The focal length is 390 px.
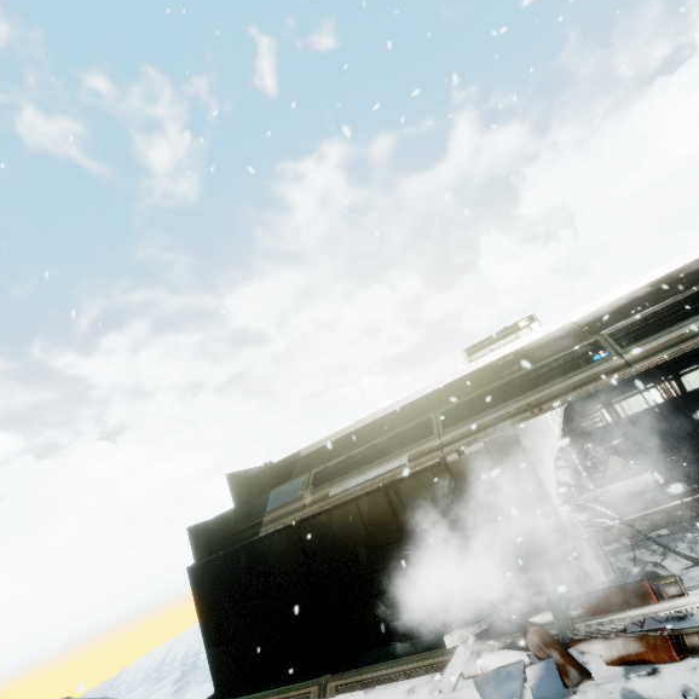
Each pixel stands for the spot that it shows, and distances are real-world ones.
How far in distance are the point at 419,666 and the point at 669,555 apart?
433 cm

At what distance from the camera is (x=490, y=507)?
276 inches

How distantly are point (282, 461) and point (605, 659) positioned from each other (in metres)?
9.59

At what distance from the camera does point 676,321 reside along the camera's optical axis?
11748 mm

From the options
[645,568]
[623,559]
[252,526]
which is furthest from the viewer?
[252,526]

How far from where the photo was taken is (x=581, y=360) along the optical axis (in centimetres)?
1213

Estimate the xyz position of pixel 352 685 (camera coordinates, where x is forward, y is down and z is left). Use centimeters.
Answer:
(686, 587, -6)

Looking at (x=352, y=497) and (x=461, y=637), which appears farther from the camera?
(x=352, y=497)

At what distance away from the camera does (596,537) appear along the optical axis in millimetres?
5674

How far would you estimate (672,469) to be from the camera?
10.7 m

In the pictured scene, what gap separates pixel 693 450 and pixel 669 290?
20.1ft

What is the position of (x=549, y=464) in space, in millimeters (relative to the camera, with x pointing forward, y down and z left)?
(6086, 1836, -3175)

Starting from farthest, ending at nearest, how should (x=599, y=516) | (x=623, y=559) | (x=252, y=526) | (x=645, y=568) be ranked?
(x=599, y=516) > (x=252, y=526) > (x=623, y=559) > (x=645, y=568)

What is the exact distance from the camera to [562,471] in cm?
614

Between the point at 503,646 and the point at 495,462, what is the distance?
2.66m

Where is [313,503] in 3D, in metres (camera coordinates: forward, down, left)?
(8.93, 3.53, 0.80)

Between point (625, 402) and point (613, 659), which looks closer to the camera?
point (613, 659)

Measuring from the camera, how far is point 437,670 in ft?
20.4

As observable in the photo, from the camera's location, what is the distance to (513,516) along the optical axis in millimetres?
6804

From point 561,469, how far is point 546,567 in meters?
1.78

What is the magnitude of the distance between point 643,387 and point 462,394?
781 centimetres

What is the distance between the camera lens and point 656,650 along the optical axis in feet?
14.4

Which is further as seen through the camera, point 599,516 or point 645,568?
point 599,516
